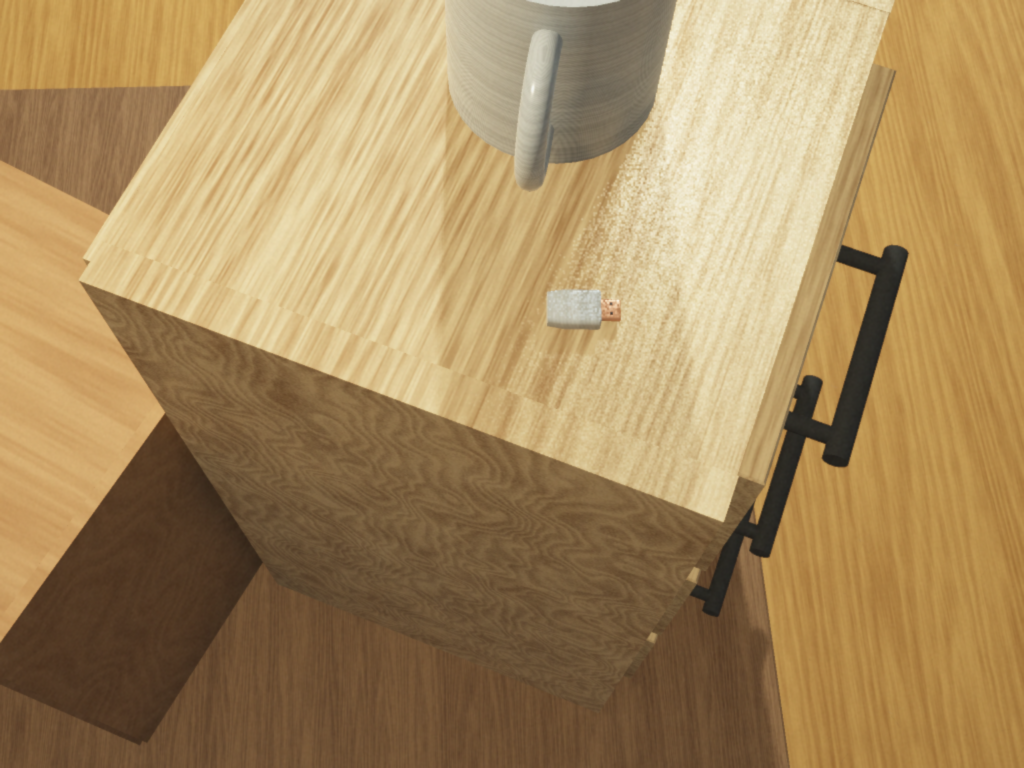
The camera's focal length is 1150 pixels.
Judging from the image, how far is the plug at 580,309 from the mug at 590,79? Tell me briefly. Estimated: 3.0 inches.
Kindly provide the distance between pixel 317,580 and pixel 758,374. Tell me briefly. approx 16.3 inches
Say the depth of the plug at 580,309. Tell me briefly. 15.6 inches from the camera.
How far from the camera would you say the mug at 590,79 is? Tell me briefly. The depth is 15.2 inches.
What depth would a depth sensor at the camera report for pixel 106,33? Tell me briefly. It's about 70.3 inches away.
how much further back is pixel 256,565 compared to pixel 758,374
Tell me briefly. Around 15.6 inches deeper.
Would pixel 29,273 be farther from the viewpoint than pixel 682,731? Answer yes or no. no
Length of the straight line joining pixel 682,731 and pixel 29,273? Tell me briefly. Roughly 19.4 inches.
